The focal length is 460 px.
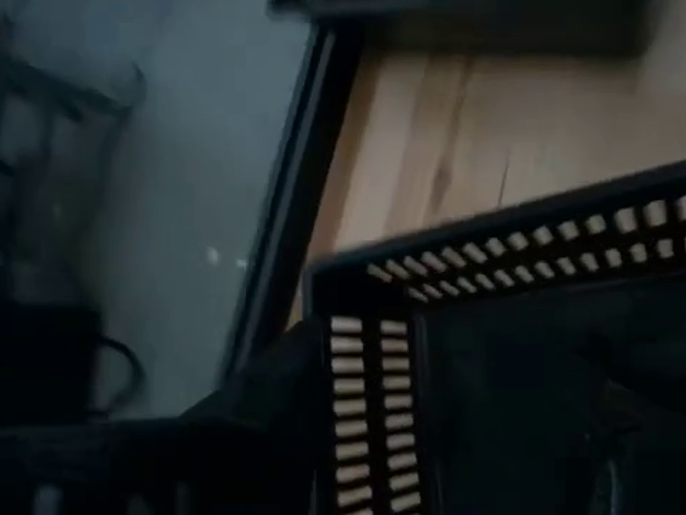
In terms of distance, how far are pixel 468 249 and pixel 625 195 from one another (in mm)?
52

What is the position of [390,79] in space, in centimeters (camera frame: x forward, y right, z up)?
(21.8, 2.3, 8.4)

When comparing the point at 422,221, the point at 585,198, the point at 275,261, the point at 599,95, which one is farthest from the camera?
the point at 275,261

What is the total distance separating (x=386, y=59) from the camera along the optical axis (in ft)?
0.73

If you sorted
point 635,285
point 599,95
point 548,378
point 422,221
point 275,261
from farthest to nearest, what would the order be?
point 275,261 > point 422,221 > point 599,95 > point 635,285 > point 548,378

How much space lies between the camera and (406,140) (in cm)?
20.7

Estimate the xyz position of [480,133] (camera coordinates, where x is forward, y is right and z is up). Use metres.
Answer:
(0.184, 0.056, 0.050)

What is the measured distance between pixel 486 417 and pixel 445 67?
0.15 meters

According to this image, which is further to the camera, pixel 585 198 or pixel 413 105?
pixel 413 105

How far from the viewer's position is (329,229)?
225 millimetres

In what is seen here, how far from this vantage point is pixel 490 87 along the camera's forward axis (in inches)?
7.26

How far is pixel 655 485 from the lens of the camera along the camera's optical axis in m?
0.05

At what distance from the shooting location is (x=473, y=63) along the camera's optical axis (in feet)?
0.63

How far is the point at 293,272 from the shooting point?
8.78 inches

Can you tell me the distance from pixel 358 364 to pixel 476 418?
0.05 meters

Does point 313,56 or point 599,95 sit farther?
point 313,56

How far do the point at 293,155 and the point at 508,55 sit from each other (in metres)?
0.10

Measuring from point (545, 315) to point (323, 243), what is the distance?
0.11 meters

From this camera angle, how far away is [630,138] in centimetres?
14.7

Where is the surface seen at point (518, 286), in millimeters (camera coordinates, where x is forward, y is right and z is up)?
(152, 60, -10)

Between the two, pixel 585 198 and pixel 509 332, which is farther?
pixel 509 332

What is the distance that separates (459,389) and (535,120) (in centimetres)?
10.5

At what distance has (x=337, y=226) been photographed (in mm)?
223
